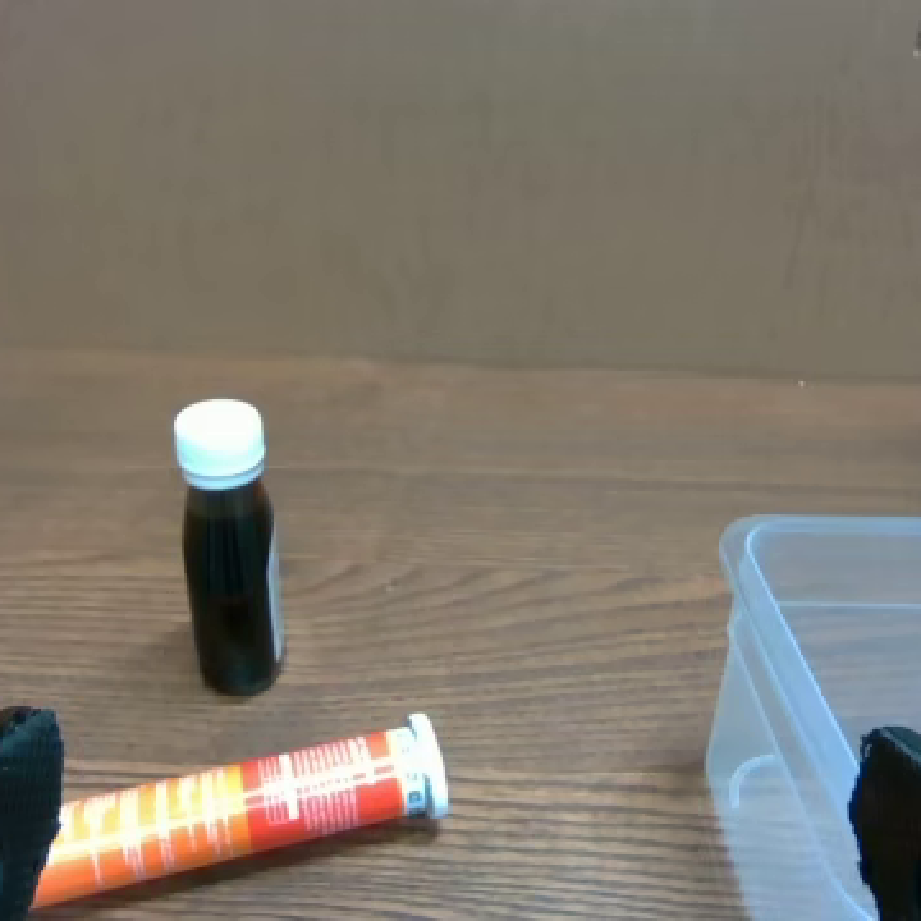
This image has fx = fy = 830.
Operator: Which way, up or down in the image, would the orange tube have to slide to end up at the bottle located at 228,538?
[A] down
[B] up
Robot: B
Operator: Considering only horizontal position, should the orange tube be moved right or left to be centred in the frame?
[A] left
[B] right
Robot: B
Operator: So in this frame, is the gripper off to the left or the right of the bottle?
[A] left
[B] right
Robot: B
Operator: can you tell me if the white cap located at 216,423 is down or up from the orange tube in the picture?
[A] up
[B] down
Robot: A
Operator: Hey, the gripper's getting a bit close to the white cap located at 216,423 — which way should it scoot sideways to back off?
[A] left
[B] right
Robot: B
